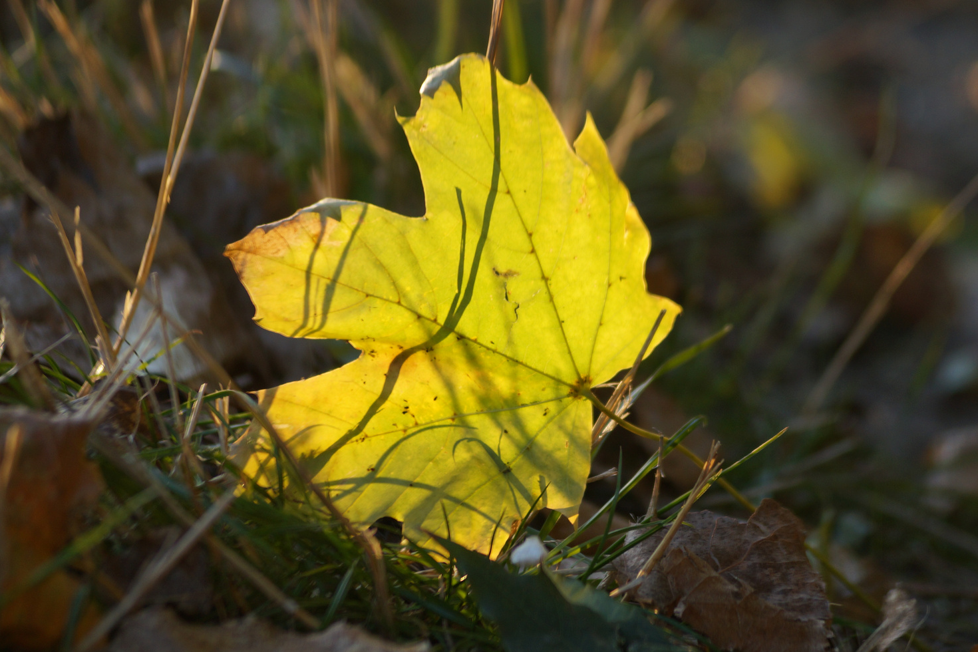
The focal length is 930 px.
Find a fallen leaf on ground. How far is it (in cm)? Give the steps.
Position in the image: (460, 319)
Edge pixels: (369, 522), (547, 103)
Size in pixels = √((547 − 369)² + (522 − 103)²) = 455 px
Physical size ≈ 9.8 cm
Depth = focal length × physical size ÷ size in pixels = 930 × 9.8 ÷ 455 = 20.0 cm
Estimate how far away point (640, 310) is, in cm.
21.2
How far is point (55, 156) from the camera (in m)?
0.28
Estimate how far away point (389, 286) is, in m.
0.20
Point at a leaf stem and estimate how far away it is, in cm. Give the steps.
Position in the image: (636, 428)
Edge pixels: (581, 394), (704, 465)
Size in pixels = √((704 − 581)² + (465 − 394)²) = 142 px
Physical size ≈ 3.1 cm
Depth = focal length × physical size ÷ size in pixels = 930 × 3.1 ÷ 142 = 20.3 cm
